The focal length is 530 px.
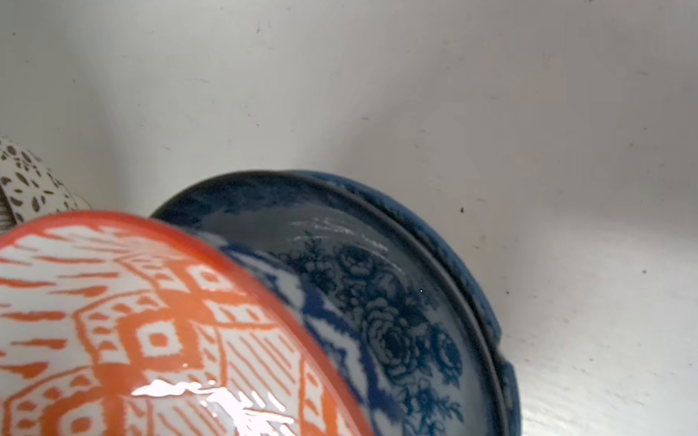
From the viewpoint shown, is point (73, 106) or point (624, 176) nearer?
point (624, 176)

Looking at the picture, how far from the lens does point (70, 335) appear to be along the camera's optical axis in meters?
0.13

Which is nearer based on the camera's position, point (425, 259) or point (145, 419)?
point (425, 259)

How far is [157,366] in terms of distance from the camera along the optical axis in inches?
5.37

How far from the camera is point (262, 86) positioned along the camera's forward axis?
0.666 feet

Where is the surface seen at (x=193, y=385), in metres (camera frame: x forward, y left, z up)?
(0.140, 0.040, -0.041)

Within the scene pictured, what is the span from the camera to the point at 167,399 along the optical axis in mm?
140

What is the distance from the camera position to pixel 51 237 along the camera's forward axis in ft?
0.34

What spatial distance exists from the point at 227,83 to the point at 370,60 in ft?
0.20

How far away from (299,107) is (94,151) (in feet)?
0.34

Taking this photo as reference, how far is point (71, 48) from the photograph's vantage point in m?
0.24

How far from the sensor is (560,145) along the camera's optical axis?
0.16 metres

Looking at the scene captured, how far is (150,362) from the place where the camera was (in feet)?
0.44

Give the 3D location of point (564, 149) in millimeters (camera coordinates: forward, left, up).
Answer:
(159, -67, 20)

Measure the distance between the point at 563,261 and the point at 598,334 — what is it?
0.96 inches

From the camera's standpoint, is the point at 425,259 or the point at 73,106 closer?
the point at 425,259

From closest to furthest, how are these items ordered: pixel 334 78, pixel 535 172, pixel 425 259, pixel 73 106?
1. pixel 425 259
2. pixel 535 172
3. pixel 334 78
4. pixel 73 106

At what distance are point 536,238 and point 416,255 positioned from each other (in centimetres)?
6.8

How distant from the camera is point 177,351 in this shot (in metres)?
0.13

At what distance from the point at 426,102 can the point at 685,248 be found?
0.09 metres

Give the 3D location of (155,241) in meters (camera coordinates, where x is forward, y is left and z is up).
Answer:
(0.098, 0.034, -0.004)

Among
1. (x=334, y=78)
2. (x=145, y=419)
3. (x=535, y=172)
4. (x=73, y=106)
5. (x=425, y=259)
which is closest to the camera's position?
(x=425, y=259)

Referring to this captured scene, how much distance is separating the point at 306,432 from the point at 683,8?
148 millimetres
